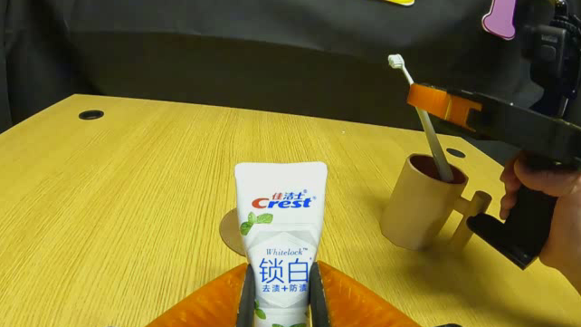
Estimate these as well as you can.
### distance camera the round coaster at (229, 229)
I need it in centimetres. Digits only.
27.1

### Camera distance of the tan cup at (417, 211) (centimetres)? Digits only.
26.1

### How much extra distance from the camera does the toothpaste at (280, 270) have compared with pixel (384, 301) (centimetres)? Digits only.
3.0

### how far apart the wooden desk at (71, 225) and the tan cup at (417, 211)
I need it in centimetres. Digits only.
33.9

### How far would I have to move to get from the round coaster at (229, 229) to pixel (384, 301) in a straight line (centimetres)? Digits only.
19.6

